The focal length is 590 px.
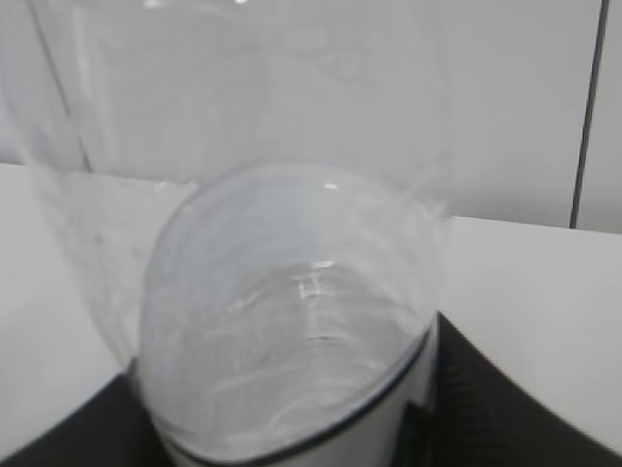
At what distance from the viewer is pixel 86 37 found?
0.441 m

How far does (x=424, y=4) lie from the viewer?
13.38 inches

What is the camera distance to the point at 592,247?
1.139 ft

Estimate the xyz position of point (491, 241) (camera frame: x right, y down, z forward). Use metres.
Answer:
(0.111, 0.005, 0.365)

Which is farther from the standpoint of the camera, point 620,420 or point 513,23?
point 513,23

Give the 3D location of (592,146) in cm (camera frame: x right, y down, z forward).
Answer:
(16.9, -5.2, 35.3)

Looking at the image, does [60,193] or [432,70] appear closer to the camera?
[432,70]

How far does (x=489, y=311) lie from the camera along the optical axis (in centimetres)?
31.5

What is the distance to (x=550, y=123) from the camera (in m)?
0.353

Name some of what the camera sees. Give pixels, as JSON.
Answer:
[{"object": "clear bottle", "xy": [285, 314]}]

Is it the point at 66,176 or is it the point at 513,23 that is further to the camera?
the point at 66,176

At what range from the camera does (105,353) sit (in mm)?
332

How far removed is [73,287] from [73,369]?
76 mm

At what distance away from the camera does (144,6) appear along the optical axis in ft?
1.347

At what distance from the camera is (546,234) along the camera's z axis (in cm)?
36.2

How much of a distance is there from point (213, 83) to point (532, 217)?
24.2 cm

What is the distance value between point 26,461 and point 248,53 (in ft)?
1.196

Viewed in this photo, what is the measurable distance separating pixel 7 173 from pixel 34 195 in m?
0.069
